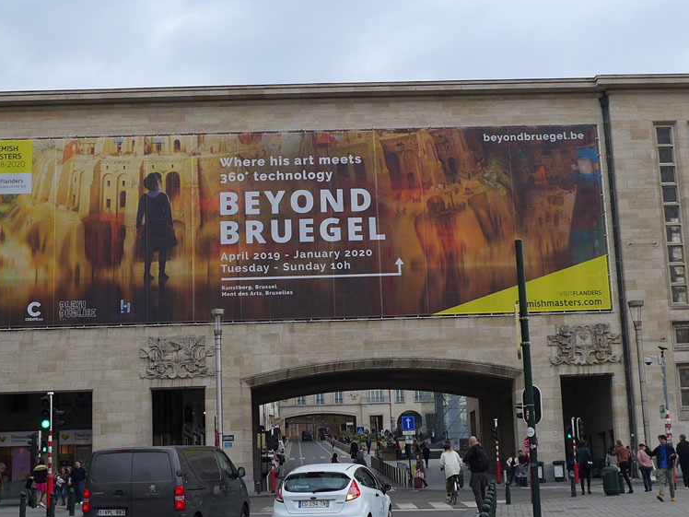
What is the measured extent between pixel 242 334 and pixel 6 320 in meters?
10.2

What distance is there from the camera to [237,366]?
135ft

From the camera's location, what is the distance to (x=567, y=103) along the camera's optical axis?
45507 mm

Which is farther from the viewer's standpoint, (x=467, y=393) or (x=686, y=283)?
(x=467, y=393)

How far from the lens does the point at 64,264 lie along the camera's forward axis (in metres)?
41.0

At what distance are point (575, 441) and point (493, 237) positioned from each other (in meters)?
11.1

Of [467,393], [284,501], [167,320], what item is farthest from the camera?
[467,393]

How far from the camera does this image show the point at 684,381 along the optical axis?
43052 mm

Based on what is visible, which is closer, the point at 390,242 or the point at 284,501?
the point at 284,501

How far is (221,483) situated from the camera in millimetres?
18184

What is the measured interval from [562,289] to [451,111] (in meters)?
9.65

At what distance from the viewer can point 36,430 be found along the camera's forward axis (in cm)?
4257

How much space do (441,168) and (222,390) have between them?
1383 cm

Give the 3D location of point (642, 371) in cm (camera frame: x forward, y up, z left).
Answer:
(4208, -505, -1320)

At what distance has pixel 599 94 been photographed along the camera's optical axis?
4586 cm

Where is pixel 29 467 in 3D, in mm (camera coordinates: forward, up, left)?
(42757, -9608, 14510)

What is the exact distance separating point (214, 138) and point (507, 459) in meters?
19.4

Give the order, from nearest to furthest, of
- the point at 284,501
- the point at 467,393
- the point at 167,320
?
the point at 284,501, the point at 167,320, the point at 467,393

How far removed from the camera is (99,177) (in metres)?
42.1

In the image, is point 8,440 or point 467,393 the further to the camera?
point 467,393

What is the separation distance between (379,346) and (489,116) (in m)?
12.0

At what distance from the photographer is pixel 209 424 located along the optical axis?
40775 mm

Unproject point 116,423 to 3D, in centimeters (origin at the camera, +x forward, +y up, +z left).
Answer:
(4055, -715, 989)
